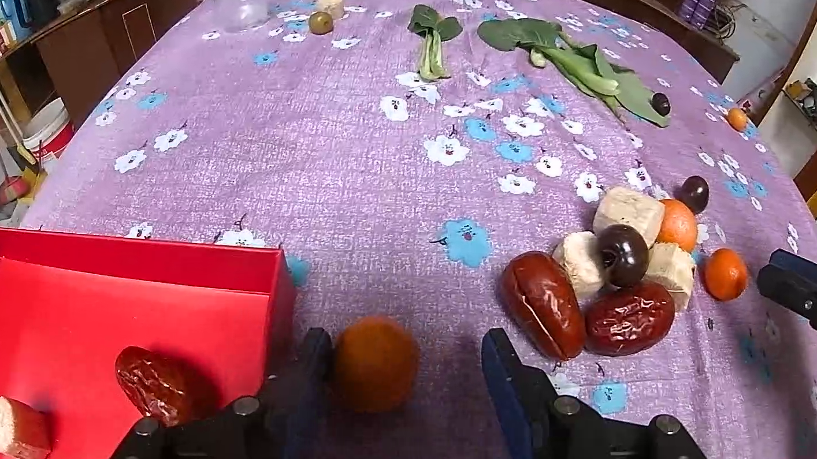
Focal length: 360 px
Input: If a printer prints this photo starting from its top edge, which of the red date at pixel <629, 320> or the olive at pixel <623, 247> gets printed first?
Output: the olive
Input: If the dull orange mandarin at pixel <375, 361> and the olive at pixel <623, 247> exchange spots in this image, where does the olive at pixel <623, 247> sit relative to the dull orange mandarin at pixel <375, 361>, right or left?
Output: left
Input: After spinning the image half a turn, is the red box at pixel <218, 317> on the left-hand side?
Output: no
Input: If this photo were cropped to just its left half, would most of the olive at pixel <623, 247> survive the crop?
Output: no
Input: If the goal is to get the red box at pixel <218, 317> farther from the photo's vertical midline, should I tap its right or left side?
Output: right
Input: When adding a border on one side to centre the red date at pixel <629, 320>, which side is left without a border, left or right?
Output: left
